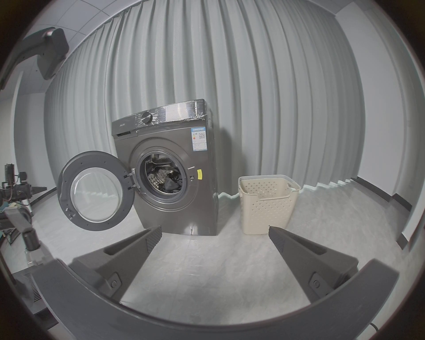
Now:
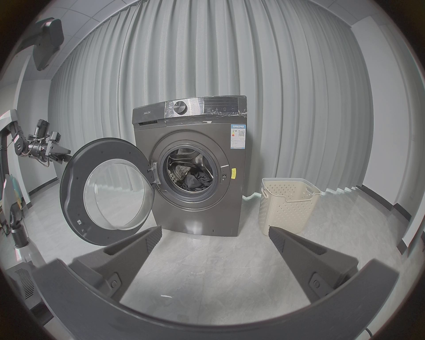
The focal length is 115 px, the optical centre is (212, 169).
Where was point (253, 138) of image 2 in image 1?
[231, 138]
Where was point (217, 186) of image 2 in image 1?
[188, 187]
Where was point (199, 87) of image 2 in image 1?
[177, 93]
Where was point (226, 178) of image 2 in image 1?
[193, 179]
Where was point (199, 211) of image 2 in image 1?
[175, 212]
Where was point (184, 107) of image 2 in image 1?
[150, 117]
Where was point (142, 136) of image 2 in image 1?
[120, 146]
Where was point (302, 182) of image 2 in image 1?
[282, 178]
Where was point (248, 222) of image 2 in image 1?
[230, 221]
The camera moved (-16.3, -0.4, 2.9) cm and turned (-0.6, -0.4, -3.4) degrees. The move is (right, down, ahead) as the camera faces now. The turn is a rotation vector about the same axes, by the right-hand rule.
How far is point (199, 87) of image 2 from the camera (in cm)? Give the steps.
In image 1: (177, 93)
Lens distortion: too large to triangulate
Depth ≈ 89.8 cm
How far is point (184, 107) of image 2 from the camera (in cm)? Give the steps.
In image 1: (150, 117)
Lens distortion: too large to triangulate
Depth ≈ 46.1 cm
